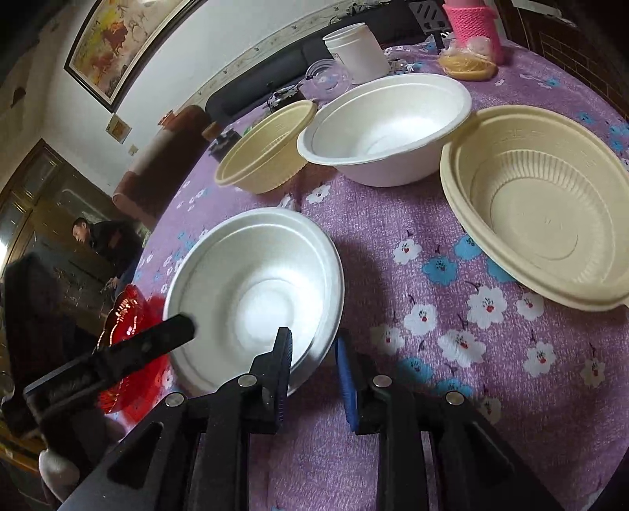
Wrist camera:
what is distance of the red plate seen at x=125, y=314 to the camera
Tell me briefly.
Roughly 30.4 cm.
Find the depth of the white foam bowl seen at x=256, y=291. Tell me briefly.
About 17.3 cm.
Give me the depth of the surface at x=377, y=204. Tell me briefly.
17.7 cm from the camera.
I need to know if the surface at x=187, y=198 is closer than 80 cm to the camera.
yep
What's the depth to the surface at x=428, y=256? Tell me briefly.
Maybe 13.6 cm.
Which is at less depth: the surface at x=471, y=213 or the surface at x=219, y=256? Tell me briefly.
The closer one is the surface at x=471, y=213.
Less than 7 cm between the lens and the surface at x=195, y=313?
nope
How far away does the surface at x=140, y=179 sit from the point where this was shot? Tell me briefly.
Close to 105.7 cm.
